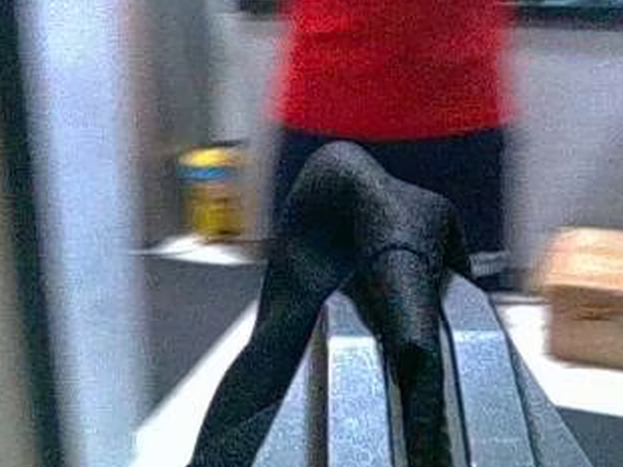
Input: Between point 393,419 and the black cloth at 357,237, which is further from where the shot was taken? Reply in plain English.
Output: The black cloth at 357,237 is more distant.
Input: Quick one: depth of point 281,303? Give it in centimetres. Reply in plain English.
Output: Depth: 12.7 centimeters.
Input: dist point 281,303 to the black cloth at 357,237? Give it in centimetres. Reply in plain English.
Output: Just about 2.8 centimeters.
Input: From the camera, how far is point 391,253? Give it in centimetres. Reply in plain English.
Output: 9.4 centimeters.
